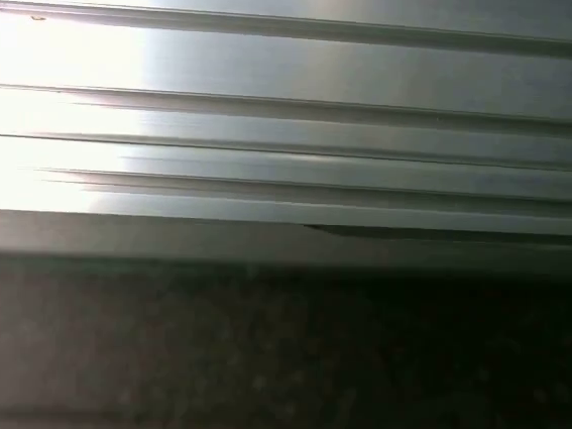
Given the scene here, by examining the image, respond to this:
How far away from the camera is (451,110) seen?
19.6 cm

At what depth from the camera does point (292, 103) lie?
196 millimetres

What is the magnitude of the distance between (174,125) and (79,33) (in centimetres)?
6.2

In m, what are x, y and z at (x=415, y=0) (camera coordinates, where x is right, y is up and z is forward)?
(0.062, 0.103, 0.190)

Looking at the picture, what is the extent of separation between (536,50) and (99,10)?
0.699 ft

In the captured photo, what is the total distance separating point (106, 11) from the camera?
0.621 ft

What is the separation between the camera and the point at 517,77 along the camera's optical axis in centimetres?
19.4

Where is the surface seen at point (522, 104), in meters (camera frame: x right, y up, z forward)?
(0.118, 0.055, 0.196)

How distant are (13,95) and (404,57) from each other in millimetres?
192

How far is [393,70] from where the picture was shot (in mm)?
192

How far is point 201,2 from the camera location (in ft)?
0.616

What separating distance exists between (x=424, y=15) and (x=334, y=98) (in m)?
0.059

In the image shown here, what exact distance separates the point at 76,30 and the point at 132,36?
0.027 meters

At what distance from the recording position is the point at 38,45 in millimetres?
191

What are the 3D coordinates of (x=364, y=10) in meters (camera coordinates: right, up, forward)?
(0.038, 0.098, 0.190)

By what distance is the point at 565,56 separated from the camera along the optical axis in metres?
0.194

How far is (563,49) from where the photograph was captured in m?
0.194

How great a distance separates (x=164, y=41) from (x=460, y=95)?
0.146 m
